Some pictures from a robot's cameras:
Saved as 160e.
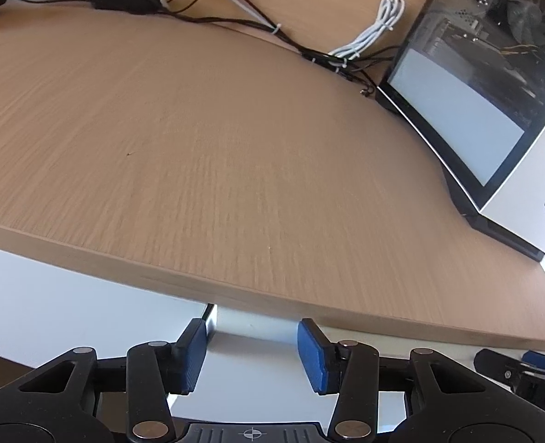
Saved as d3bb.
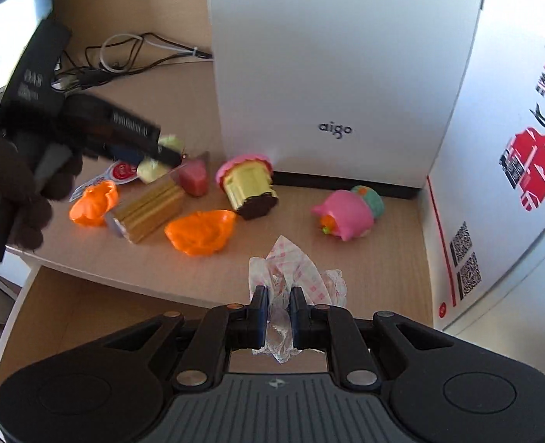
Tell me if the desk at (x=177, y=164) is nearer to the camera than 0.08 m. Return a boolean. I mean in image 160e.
false
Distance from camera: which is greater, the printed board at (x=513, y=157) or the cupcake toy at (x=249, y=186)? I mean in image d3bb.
cupcake toy
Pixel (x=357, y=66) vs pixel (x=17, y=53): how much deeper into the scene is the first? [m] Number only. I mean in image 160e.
0.417
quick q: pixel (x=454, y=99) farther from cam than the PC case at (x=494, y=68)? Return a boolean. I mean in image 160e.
true
